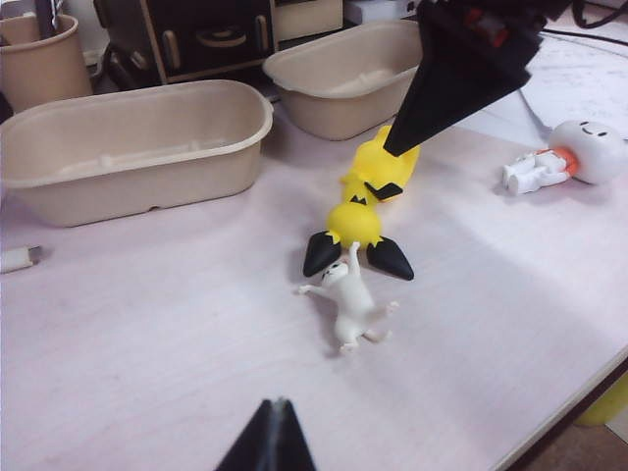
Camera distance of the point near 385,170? roughly 282 millimeters
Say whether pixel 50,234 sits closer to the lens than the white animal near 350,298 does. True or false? false
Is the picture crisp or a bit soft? A bit soft and grainy
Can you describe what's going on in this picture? Several small toy figures lie on a pale tabletop, including a yellow and black one, a little white animal and a white one with a smiling round head. Beige trays and a cup stand toward the back. Dark gripper parts reach into view from the top right and the bottom edge.
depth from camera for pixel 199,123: roughly 362 millimeters
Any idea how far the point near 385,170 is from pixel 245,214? roughly 100 millimeters
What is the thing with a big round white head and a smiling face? A small toy figure
